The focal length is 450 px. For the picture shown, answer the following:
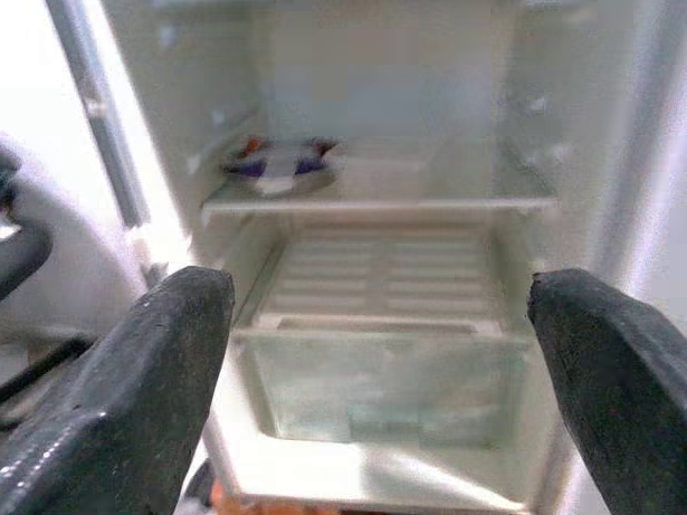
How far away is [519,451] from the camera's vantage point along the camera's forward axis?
1.943ft

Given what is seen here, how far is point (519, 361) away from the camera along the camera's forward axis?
21.34 inches

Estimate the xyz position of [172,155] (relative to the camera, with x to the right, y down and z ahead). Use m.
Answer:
(-0.174, -0.103, 0.453)

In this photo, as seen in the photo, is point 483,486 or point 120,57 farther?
point 483,486

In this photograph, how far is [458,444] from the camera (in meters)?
0.644

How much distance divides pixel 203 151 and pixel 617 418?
505mm

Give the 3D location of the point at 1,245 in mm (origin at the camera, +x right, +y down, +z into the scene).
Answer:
(-662, -24, 860)

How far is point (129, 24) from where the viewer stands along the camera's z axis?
385 mm

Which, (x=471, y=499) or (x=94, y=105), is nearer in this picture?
(x=94, y=105)

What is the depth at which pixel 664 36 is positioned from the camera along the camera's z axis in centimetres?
28.1

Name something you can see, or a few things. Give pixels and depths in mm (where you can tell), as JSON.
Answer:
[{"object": "dark round dish", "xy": [277, 168], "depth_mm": 486}, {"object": "clear drawer", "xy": [374, 373]}]

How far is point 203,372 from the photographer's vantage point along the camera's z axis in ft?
0.278

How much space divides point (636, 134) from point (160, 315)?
1.157 feet

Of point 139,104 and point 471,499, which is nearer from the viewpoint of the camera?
point 139,104

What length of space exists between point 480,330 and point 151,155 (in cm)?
40.1

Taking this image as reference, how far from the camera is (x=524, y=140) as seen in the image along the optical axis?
539 mm

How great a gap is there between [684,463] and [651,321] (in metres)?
0.021

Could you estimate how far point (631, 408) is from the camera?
0.066m
